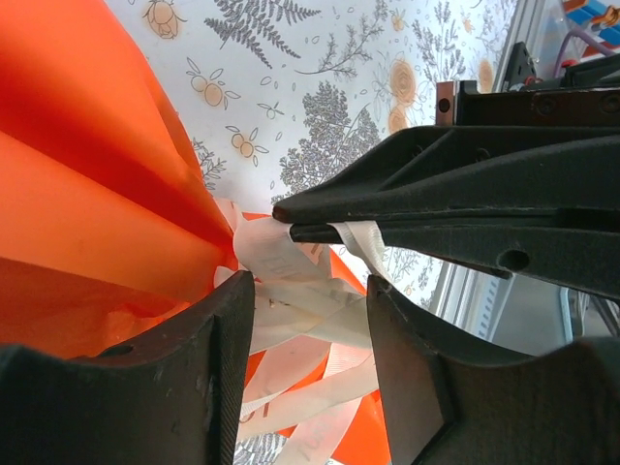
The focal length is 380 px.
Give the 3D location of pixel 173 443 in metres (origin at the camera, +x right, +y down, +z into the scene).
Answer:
(-0.024, 0.037, 0.067)

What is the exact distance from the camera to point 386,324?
0.106 m

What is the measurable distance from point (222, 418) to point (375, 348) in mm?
51

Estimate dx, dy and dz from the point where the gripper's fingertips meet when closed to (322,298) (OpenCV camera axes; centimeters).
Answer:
(0.5, 0.6, -0.7)

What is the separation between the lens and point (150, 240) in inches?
4.59

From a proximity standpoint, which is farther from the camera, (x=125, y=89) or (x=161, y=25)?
(x=161, y=25)

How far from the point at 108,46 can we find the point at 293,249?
0.296ft

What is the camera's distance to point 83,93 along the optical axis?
115mm

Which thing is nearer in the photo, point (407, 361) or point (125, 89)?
point (407, 361)

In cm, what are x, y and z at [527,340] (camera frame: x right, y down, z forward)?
(33.5, 16.2, 56.9)

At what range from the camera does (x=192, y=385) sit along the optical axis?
7.3 cm

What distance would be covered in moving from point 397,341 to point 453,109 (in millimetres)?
114

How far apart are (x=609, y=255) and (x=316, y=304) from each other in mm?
93

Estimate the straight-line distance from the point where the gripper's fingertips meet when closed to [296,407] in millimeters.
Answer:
69

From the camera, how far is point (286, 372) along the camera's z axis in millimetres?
175

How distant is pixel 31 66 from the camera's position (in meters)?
0.106

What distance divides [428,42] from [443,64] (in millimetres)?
32

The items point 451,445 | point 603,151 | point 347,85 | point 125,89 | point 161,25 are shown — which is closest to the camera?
point 451,445

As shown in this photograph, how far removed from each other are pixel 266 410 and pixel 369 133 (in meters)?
0.226

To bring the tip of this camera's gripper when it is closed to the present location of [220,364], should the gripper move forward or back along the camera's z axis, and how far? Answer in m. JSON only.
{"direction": "back", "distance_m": 0.056}

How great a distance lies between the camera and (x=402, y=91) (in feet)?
1.132

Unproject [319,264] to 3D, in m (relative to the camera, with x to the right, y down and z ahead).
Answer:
(0.005, 0.011, 0.137)

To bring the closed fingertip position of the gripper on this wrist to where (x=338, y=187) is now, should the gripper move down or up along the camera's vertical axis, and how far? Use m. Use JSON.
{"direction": "up", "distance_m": 0.036}

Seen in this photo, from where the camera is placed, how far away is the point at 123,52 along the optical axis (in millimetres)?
126

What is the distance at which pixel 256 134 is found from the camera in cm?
24.1

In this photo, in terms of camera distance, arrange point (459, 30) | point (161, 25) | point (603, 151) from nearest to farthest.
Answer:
point (603, 151) → point (161, 25) → point (459, 30)
